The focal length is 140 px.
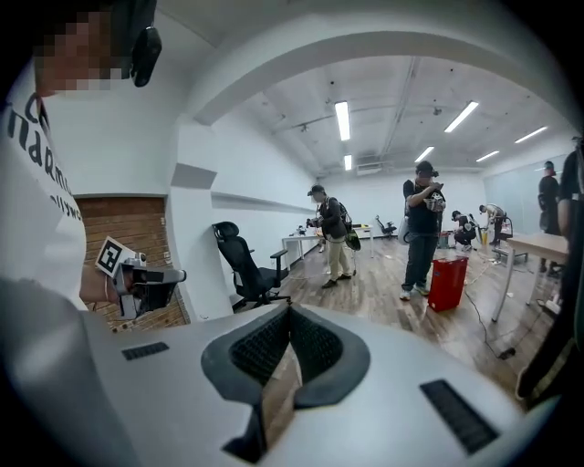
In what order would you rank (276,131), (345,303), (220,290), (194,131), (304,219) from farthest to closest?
(304,219) → (276,131) → (345,303) → (220,290) → (194,131)

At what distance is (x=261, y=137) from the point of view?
7.505ft

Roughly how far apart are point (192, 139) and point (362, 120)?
12.276 ft

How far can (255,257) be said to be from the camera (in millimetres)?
2113

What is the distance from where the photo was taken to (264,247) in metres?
2.321

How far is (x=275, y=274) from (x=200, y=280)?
816mm

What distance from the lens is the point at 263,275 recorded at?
1.591 metres

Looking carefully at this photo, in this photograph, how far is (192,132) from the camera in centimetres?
89.2

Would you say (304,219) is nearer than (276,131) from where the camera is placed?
No

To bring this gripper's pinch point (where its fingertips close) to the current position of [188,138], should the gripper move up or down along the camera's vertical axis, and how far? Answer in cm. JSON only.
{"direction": "up", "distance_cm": 88.9}

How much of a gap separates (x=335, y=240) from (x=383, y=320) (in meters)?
1.197

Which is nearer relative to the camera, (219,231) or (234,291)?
(219,231)

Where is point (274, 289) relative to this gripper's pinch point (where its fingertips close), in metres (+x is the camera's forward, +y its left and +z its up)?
(2.048, 0.263, -0.829)

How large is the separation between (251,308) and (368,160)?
610.6 centimetres

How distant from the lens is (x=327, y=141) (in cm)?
352.6

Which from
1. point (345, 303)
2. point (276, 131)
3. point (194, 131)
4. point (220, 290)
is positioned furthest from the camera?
point (276, 131)

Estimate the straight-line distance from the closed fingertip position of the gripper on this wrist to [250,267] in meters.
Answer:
1.250

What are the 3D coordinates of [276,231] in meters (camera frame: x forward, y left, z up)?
(2.752, 0.279, 0.087)

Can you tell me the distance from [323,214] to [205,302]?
1.772 meters

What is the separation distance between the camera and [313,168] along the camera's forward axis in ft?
16.320

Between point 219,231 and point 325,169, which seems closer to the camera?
point 219,231

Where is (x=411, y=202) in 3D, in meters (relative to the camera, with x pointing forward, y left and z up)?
(1.255, -1.370, 0.383)

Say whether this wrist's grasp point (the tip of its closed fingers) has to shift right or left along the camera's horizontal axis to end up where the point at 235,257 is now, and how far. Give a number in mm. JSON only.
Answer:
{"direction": "left", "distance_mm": 529}

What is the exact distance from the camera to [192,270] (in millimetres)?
1045

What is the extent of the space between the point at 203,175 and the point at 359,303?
2184 millimetres

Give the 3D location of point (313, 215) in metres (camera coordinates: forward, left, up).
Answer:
(5.117, -0.853, 0.749)

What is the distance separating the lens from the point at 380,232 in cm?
534.7
